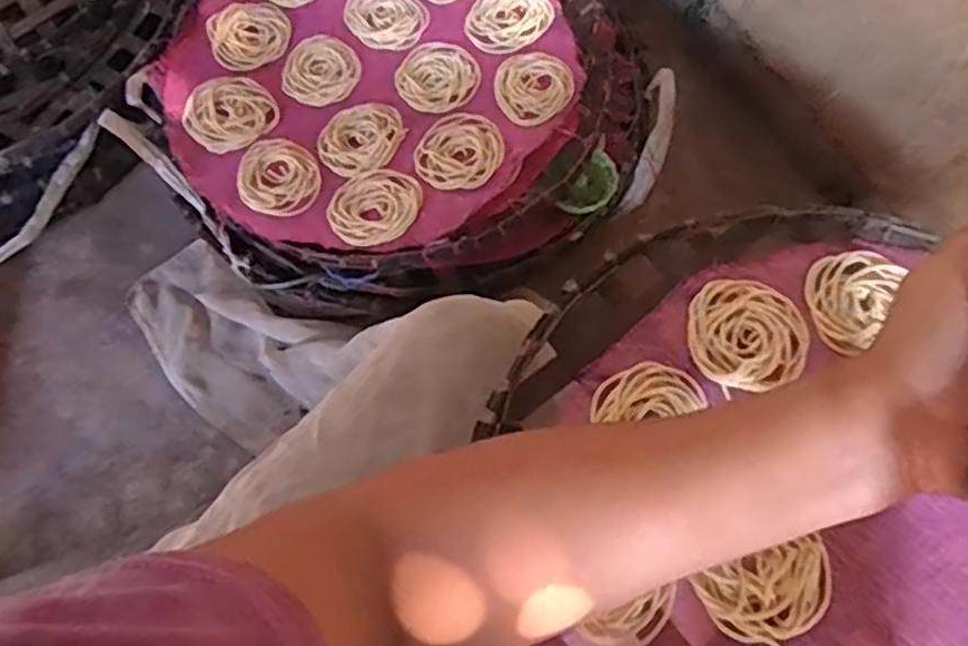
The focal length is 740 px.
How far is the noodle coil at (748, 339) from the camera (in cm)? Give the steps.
Edges: (686, 338), (810, 338)
Real span ≈ 6.9 cm
Span in pixels = 810 − 686 = 124 px
Distance = focal length × real span ÷ span in pixels = 740 × 6.9 ÷ 124 = 41.2 cm
